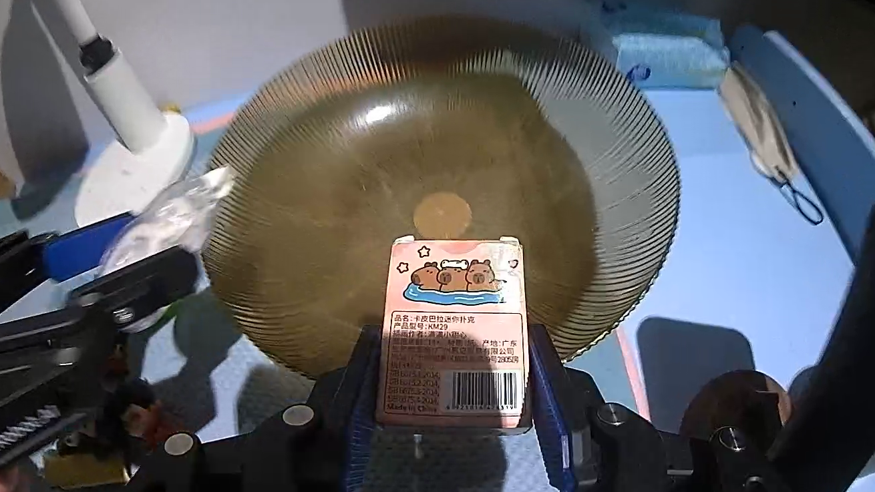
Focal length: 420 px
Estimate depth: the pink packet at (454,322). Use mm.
Somewhere near 114 mm.
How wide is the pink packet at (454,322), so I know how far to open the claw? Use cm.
Maybe 4.0 cm.
